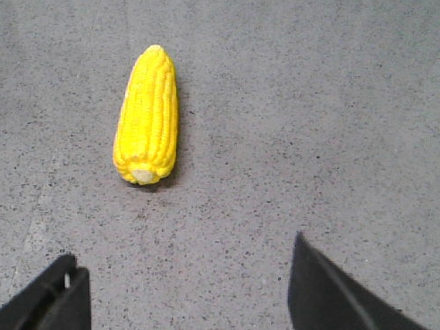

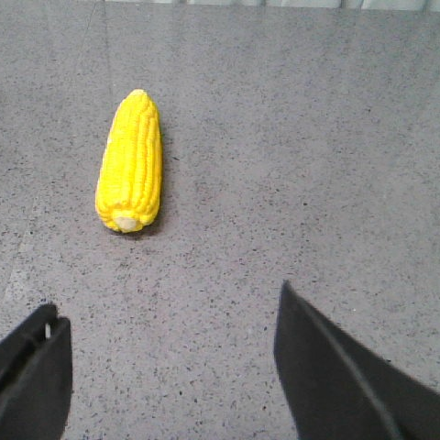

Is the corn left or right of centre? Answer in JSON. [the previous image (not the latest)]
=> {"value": "left"}
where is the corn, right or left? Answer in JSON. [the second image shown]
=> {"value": "left"}
